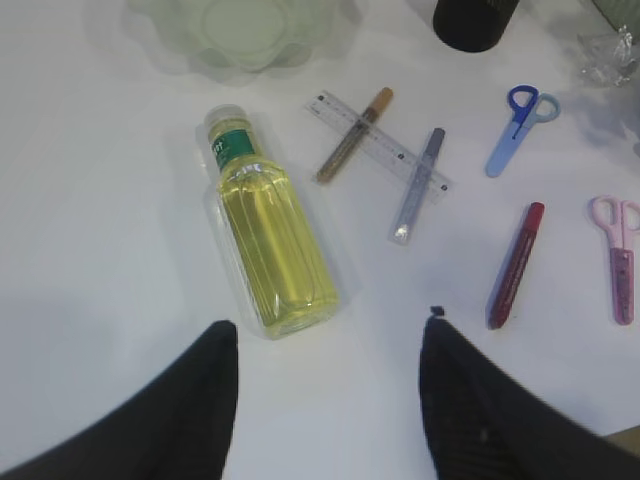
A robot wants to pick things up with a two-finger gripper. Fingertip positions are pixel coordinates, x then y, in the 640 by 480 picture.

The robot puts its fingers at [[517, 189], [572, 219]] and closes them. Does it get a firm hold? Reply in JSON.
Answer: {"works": false, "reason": "slips"}

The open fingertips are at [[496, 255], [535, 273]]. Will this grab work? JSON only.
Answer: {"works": true}

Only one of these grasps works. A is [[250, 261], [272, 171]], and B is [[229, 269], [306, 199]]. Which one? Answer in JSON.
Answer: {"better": "B", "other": "finger_hits_object"}

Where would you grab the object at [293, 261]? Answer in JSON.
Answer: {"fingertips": [[213, 226], [305, 198]]}

